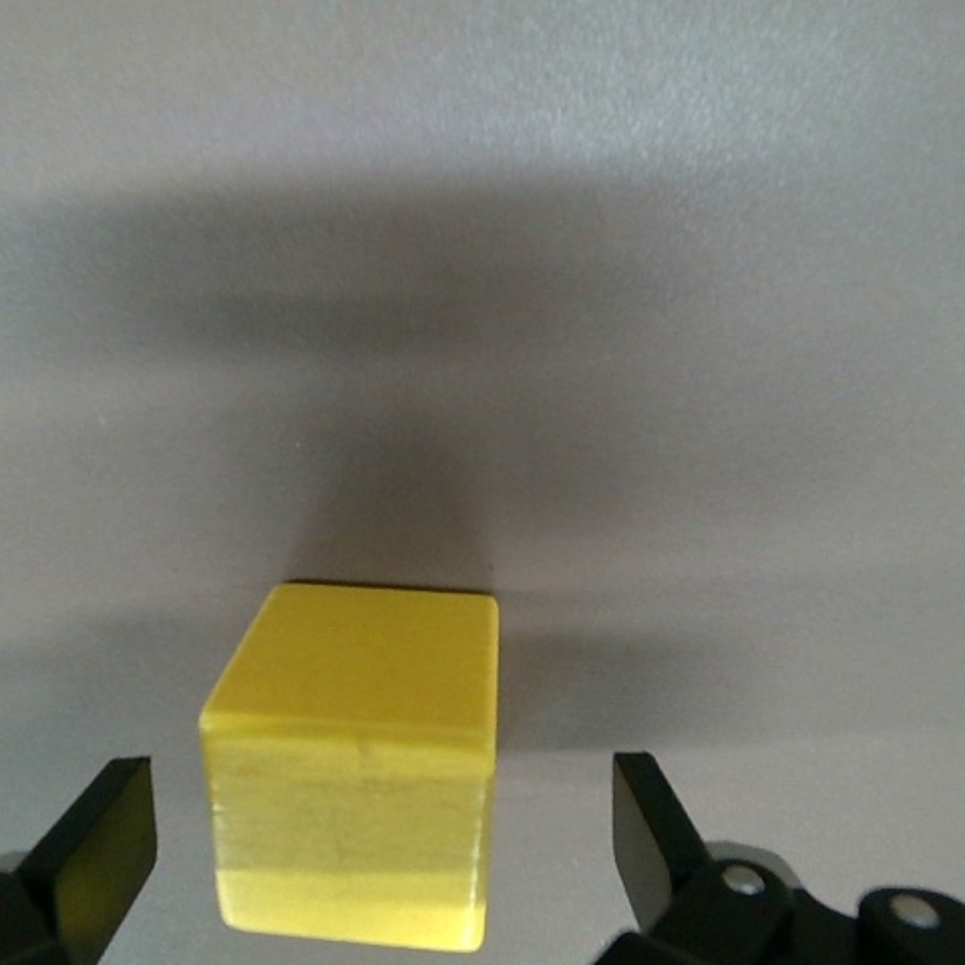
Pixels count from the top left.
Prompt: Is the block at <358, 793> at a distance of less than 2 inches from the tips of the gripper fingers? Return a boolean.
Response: True

